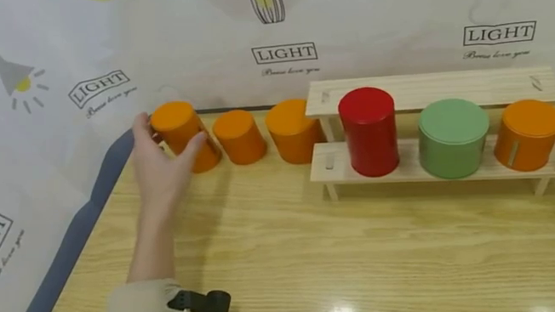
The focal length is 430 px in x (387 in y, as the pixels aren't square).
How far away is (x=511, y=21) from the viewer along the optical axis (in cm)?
50.9

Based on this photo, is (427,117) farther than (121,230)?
No

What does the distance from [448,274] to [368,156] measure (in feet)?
0.55

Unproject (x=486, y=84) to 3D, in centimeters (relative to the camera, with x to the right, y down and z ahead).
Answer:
(24.9, -9.5, 47.9)

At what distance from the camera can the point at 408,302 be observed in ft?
1.48

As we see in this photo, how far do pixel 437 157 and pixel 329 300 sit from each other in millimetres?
211

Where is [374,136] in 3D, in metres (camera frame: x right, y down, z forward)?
(0.106, -0.024, 0.455)

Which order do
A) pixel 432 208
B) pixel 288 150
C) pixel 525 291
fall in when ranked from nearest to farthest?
pixel 525 291 < pixel 432 208 < pixel 288 150

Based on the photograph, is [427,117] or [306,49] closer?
[427,117]

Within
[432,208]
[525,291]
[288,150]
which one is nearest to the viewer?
[525,291]

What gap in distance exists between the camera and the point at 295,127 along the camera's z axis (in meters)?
0.56

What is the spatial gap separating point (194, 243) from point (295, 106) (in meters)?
0.23

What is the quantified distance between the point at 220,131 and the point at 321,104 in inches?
6.35

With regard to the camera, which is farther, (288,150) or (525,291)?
(288,150)

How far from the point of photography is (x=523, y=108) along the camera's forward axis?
0.42 m

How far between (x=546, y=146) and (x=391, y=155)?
165mm

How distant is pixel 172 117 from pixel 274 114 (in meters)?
0.13

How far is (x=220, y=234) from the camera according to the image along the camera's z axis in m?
0.57

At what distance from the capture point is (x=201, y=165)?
2.108ft

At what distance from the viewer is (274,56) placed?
612mm

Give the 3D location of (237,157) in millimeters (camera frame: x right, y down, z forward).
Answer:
(-55, 2, 622)

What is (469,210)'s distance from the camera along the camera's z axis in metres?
0.50

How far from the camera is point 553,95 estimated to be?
1.441 ft
